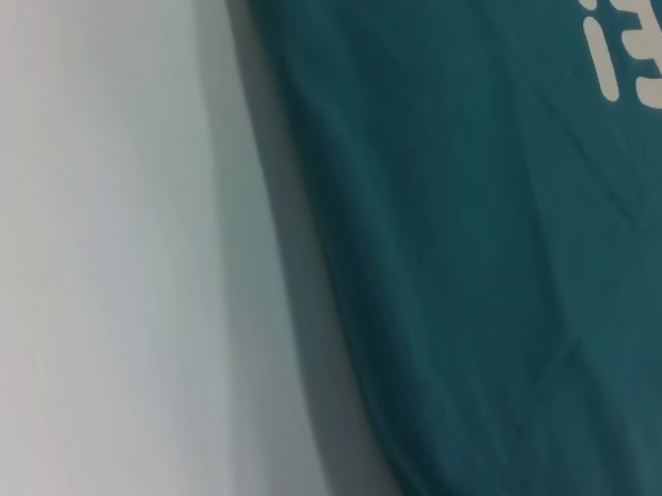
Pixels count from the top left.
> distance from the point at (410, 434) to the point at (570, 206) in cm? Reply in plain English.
They're about 10.5 cm apart.
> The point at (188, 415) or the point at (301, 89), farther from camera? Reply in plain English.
That's the point at (301, 89).
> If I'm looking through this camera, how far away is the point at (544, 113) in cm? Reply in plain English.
I'd estimate 26.6 cm.
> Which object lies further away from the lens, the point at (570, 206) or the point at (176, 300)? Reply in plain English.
The point at (570, 206) is further.
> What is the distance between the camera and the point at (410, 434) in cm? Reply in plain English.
Roughly 19.9 cm from the viewpoint.
